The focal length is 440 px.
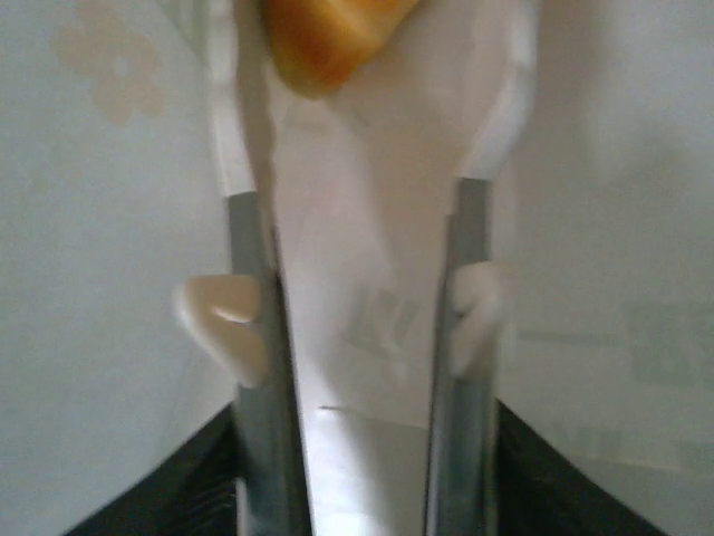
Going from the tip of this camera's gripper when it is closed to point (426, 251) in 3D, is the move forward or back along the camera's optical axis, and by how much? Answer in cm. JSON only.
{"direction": "forward", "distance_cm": 8.3}

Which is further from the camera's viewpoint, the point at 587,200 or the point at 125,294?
the point at 125,294

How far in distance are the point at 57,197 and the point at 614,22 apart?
0.315m

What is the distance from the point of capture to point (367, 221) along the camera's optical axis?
19.1 centimetres

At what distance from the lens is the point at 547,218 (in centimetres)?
15.7

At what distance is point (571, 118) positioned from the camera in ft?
0.505

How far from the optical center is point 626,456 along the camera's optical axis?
14.3 centimetres

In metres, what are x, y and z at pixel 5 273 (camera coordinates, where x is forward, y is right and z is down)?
(0.270, -0.220, 0.005)

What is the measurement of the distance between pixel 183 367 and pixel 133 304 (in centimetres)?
5.5

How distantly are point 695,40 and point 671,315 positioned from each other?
0.287 ft

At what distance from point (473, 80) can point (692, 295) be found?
0.106 metres

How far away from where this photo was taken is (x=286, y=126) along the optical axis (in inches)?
8.29

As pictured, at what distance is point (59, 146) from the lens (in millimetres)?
281

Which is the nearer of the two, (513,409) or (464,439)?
(464,439)

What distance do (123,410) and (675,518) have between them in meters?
0.266

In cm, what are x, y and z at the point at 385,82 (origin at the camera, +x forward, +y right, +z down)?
(18.7, 1.2, -7.9)

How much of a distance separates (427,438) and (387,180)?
0.107 m

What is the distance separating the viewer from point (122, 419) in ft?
0.832

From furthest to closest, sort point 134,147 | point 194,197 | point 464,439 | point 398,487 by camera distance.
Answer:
point 134,147, point 194,197, point 398,487, point 464,439

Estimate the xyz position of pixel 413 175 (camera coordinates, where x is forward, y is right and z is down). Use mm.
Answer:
(182, 23, -37)

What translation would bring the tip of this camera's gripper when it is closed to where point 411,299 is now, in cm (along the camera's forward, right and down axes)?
(8.5, 2.1, -1.8)

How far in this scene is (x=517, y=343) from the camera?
161 millimetres

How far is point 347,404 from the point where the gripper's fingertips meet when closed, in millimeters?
102

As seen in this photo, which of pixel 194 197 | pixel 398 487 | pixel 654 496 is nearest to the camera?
pixel 654 496

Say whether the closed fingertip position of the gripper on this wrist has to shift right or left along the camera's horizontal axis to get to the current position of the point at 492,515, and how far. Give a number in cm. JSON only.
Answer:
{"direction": "right", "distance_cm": 2.4}

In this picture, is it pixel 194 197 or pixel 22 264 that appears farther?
pixel 22 264

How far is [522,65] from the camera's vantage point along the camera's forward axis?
16.1 centimetres
